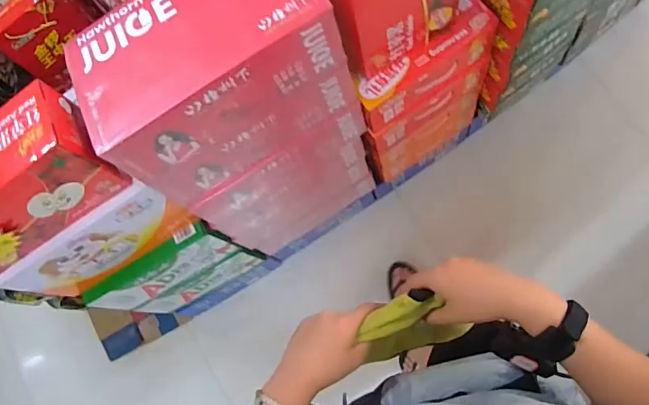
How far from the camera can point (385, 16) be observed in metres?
0.728

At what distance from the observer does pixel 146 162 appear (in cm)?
67.1

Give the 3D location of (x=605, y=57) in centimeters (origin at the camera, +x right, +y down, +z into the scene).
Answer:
(93.2, -44.0, 139.8)

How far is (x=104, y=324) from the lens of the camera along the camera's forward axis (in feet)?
5.363

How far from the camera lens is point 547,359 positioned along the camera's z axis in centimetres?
44.0

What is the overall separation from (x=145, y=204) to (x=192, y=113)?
0.248 meters

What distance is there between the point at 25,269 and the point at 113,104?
1.426ft

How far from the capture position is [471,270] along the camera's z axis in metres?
0.452

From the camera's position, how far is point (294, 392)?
0.458m

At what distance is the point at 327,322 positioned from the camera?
48.9cm

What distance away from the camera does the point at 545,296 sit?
0.411 m

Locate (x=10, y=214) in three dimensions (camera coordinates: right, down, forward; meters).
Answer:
(-0.469, 0.042, 0.639)

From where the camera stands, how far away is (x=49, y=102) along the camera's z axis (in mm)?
589

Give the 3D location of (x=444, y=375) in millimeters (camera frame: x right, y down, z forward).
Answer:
(129, 198, 518)
